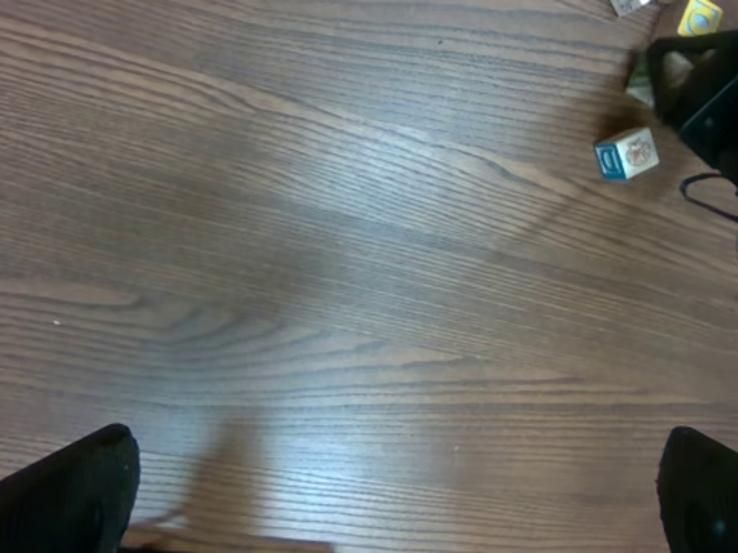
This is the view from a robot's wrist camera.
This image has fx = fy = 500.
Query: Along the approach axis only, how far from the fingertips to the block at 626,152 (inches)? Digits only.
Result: 12.1
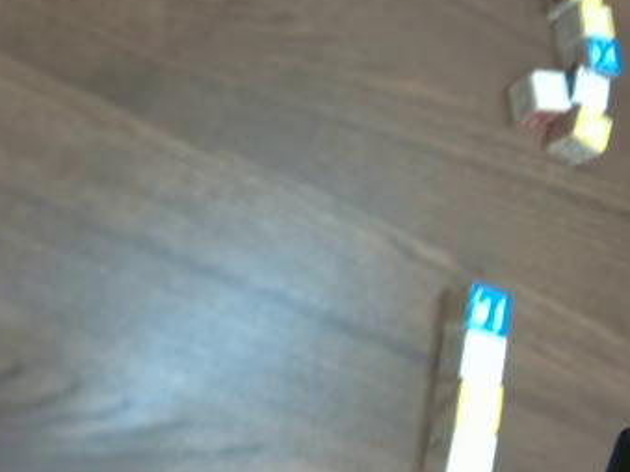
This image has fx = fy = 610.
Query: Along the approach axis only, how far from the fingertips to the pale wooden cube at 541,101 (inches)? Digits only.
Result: 14.8
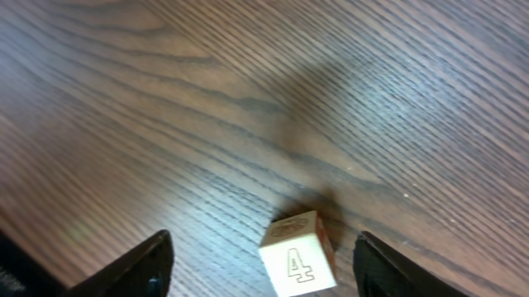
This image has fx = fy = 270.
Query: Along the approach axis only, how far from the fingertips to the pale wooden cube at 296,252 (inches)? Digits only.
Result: 0.9
